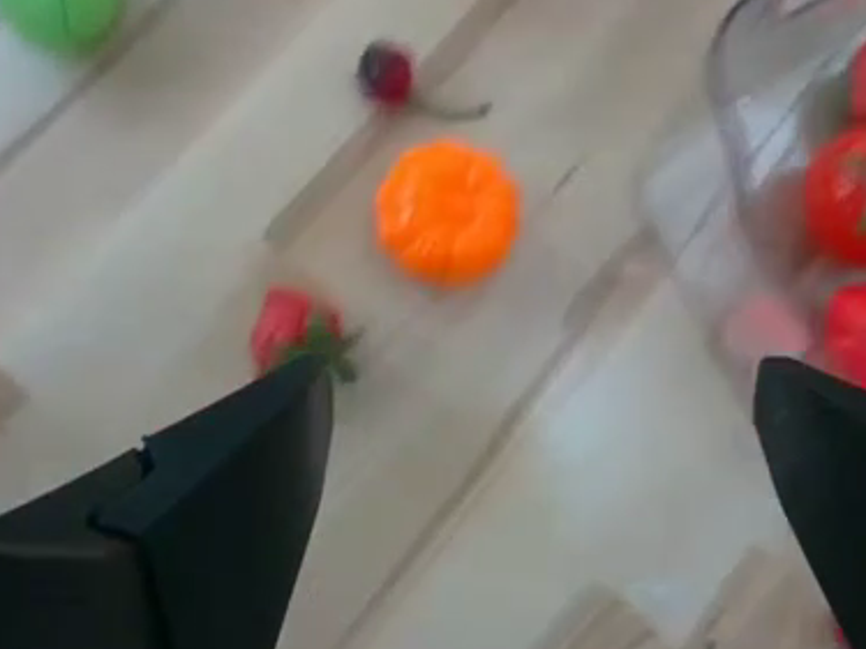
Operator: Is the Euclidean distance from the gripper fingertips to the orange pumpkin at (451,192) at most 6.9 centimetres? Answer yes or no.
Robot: no
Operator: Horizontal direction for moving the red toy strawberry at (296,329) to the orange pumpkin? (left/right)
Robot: right
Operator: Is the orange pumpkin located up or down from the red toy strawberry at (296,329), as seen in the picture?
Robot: up
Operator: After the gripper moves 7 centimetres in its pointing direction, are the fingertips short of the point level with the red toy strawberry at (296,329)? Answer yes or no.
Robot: yes
